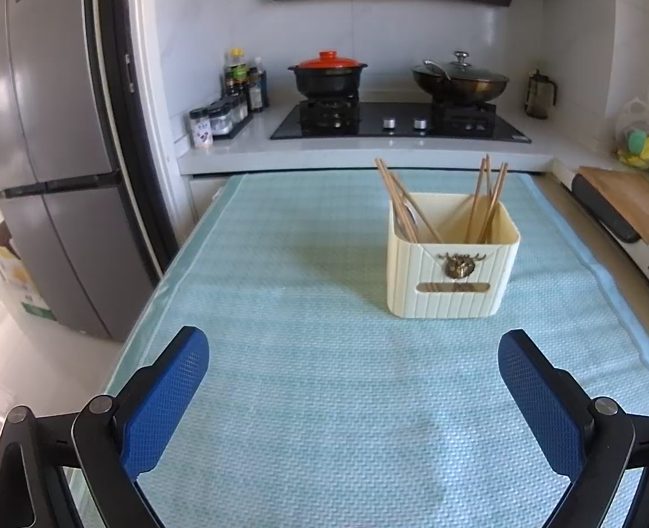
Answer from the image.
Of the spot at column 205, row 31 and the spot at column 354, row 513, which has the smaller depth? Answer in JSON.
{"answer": "spot at column 354, row 513"}
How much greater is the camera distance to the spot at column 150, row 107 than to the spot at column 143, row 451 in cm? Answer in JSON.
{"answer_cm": 63.5}
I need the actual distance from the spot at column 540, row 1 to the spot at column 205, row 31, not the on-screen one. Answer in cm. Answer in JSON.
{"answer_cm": 127.6}
